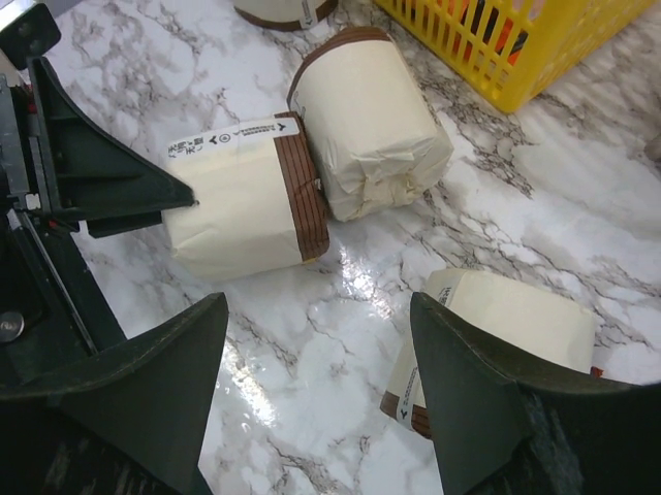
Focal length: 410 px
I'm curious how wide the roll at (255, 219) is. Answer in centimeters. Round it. Roughly 11 centimeters
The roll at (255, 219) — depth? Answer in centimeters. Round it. Roughly 28 centimeters
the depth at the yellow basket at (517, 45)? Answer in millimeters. Roughly 333 millimeters
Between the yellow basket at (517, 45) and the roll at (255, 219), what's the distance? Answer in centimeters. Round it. Roughly 26 centimeters
